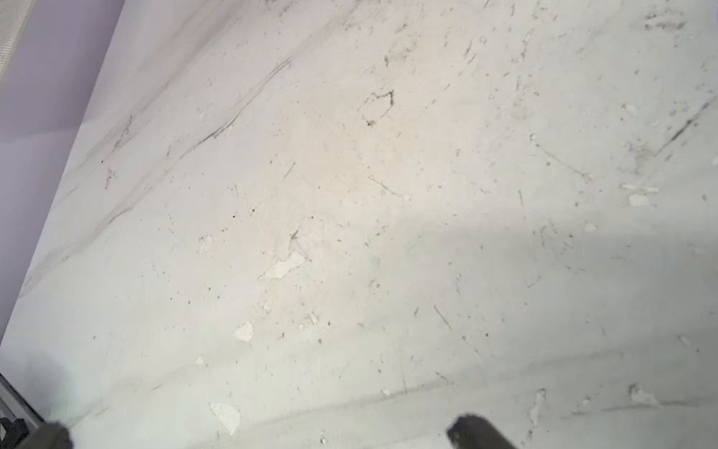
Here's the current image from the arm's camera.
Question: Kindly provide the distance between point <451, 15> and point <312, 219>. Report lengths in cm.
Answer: ~13.8cm

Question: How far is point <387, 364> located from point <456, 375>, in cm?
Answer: ~3.4cm

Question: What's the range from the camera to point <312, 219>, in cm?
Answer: ~30.3cm

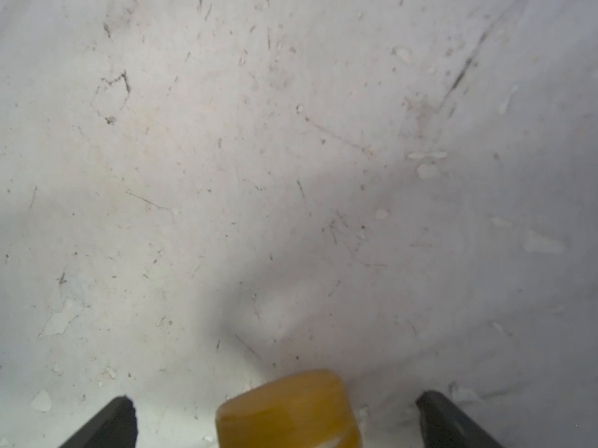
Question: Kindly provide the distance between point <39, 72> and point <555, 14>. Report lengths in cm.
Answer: ~22.1cm

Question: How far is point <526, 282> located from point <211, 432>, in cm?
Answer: ~12.3cm

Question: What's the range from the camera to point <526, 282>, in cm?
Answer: ~9.3cm

